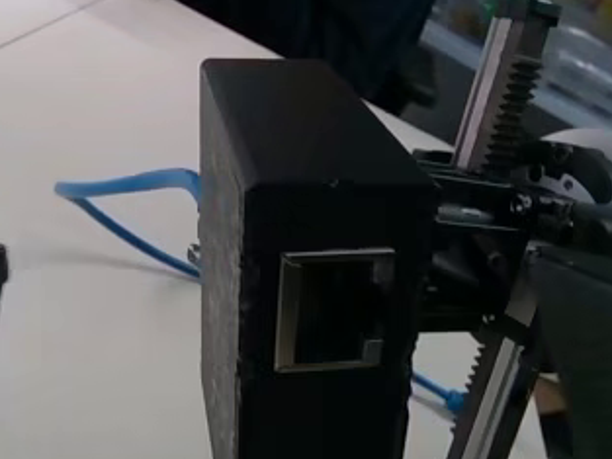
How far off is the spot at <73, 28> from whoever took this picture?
0.570 m.
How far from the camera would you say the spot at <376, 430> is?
0.104 m.
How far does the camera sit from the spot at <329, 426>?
0.102 m.
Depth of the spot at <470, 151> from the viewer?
0.165 m.
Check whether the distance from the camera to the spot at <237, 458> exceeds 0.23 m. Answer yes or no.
No.
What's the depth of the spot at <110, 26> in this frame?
0.613 m.
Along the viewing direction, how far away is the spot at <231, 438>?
0.103 m.
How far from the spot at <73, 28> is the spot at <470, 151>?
0.477 m.
